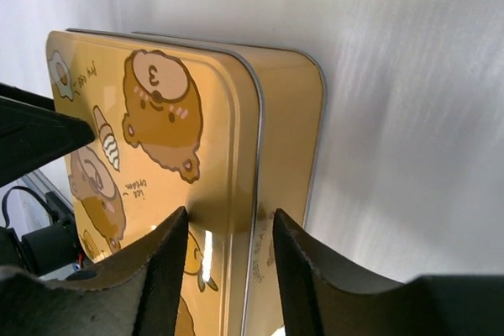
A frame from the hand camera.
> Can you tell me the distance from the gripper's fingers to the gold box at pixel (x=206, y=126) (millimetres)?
45 millimeters
